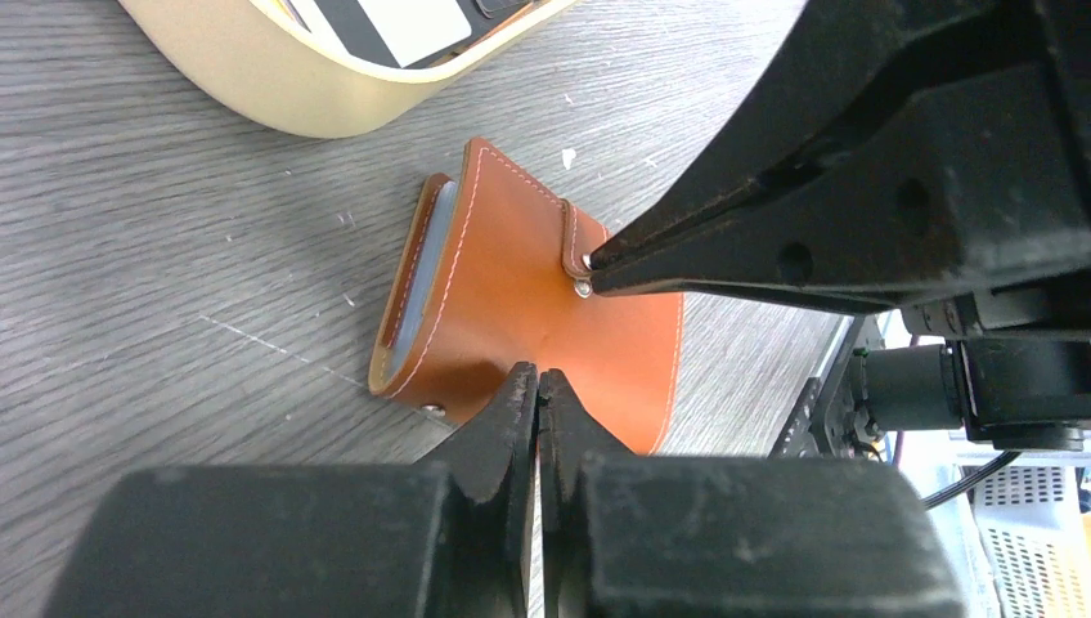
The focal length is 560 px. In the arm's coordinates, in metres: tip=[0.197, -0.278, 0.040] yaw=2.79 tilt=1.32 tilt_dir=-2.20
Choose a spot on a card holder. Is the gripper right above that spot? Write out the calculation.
Card holder: pixel (490, 309)
Spot straight below the gripper: (536, 379)
Gap right in the picture ≈ -0.013 m
Gap up in the picture ≈ 0.016 m
Picture right, in the arm's axes = (cos(yaw), sin(yaw)) = (cos(2.79), sin(2.79)) = (-0.939, 0.344)
Picture up, in the arm's axes = (-sin(yaw), cos(yaw)) = (-0.344, -0.939)
Move = gap right * picture right + gap up * picture up = -0.013 * (-0.939, 0.344) + 0.016 * (-0.344, -0.939) = (0.007, -0.019) m
New position = tip + move = (0.197, -0.278) + (0.007, -0.019) = (0.204, -0.297) m
Length of the move = sqrt(0.007^2 + (-0.019)^2) = 0.02025 m
Lined up (within 0.02 m)? 0.02025 >= 0.02, so no
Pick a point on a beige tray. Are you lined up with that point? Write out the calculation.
Beige tray: pixel (305, 89)
Spot straight below the gripper: (536, 379)
Gap right in the picture ≈ -0.071 m
Gap up in the picture ≈ 0.048 m
Picture right, in the arm's axes = (cos(yaw), sin(yaw)) = (cos(2.79), sin(2.79)) = (-0.939, 0.344)
Picture up, in the arm's axes = (-sin(yaw), cos(yaw)) = (-0.344, -0.939)
Move = gap right * picture right + gap up * picture up = -0.071 * (-0.939, 0.344) + 0.048 * (-0.344, -0.939) = (0.050, -0.069) m
New position = tip + move = (0.197, -0.278) + (0.050, -0.069) = (0.247, -0.347) m
Length of the move = sqrt(0.050^2 + (-0.069)^2) = 0.085 m
Lined up (within 0.02 m)? 0.085 >= 0.02, so no
